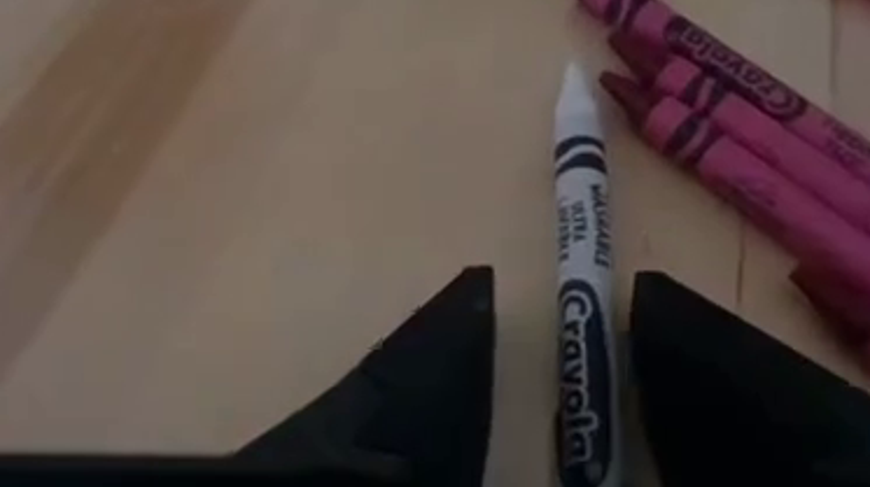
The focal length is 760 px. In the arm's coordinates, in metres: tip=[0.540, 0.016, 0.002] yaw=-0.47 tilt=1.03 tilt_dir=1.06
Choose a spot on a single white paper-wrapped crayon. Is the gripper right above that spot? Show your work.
Single white paper-wrapped crayon: pixel (579, 308)
Where the gripper would land: (569, 311)
Offset right in the image ≈ 0.000 m
Offset up in the image ≈ -0.001 m
Image right, in the arm's axes = (cos(yaw), sin(yaw)) = (cos(-0.47), sin(-0.47)) = (0.892, -0.453)
Image up, in the arm's axes = (-sin(yaw), cos(yaw)) = (0.453, 0.892)
Move = offset right × image right + offset up × image up = 0.000 × (0.892, -0.453) + (-0.001) × (0.453, 0.892) = (0.000, -0.001) m
New position = tip + move = (0.540, 0.016) + (0.000, -0.001) = (0.540, 0.015) m
Length of the move = √(0.000² + (-0.001)²) = 0.001 m
Lined up (within 0.02 m)? 0.001 < 0.02, so yes
